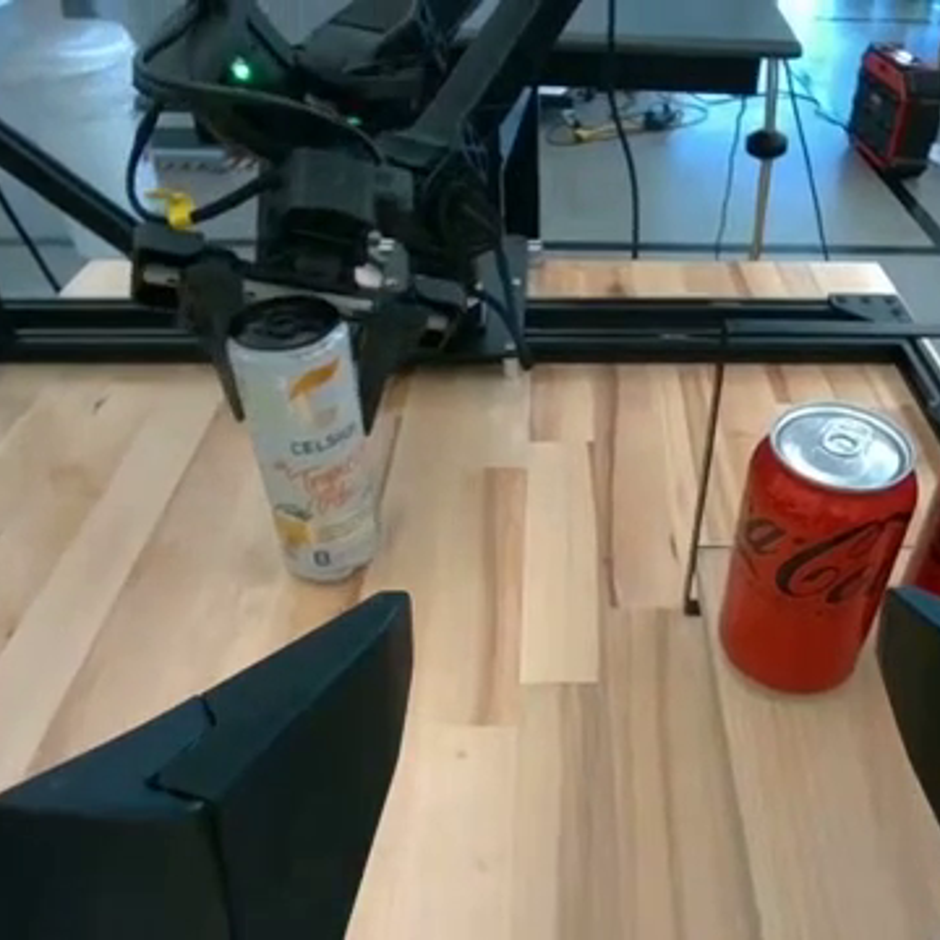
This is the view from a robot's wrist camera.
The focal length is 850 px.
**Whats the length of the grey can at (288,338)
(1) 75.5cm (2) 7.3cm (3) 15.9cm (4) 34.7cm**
3

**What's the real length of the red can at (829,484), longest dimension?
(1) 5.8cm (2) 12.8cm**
2

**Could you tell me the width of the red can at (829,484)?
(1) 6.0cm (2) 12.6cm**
1

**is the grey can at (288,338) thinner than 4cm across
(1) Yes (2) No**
2

